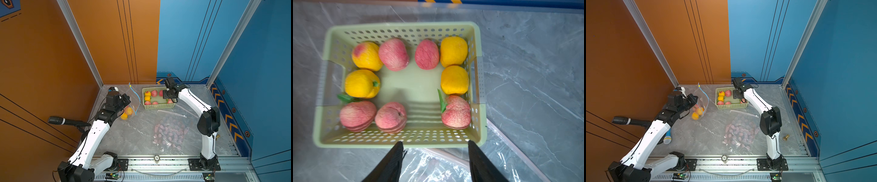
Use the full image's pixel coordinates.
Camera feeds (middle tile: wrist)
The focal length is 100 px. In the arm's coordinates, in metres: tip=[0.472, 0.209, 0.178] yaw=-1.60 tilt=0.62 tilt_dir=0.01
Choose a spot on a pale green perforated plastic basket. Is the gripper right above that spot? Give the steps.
Pale green perforated plastic basket: at (401, 30)
Spot straight below the gripper: (437, 121)
Error right in the picture ≈ -0.074 m
Error up in the picture ≈ 0.180 m
Picture right, in the arm's axes = (cos(yaw), sin(yaw)) = (cos(-1.60), sin(-1.60)) = (-0.029, -1.000)
Picture up, in the arm's axes = (-sin(yaw), cos(yaw)) = (1.000, -0.029)
Move = error right · picture right + error up · picture up = -0.074 · (-0.029, -1.000) + 0.180 · (1.000, -0.029) = (0.182, 0.069) m
Goal = tip + move = (0.472, 0.209) + (0.182, 0.069) = (0.654, 0.278) m
Length of the move = √(0.182² + 0.069²) = 0.195 m
Lined up (within 0.02 m)? 0.195 ≥ 0.02, so no
